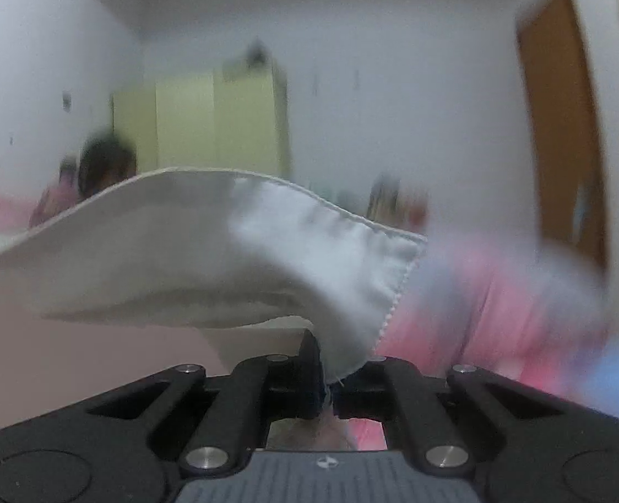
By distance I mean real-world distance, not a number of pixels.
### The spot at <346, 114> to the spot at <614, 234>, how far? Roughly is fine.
1.7 m

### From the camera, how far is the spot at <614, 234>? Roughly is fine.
1.5 m

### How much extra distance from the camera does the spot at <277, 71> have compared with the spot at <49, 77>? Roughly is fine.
0.6 m

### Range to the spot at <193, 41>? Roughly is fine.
2.5 m

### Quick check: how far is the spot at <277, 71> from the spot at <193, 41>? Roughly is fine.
0.8 m

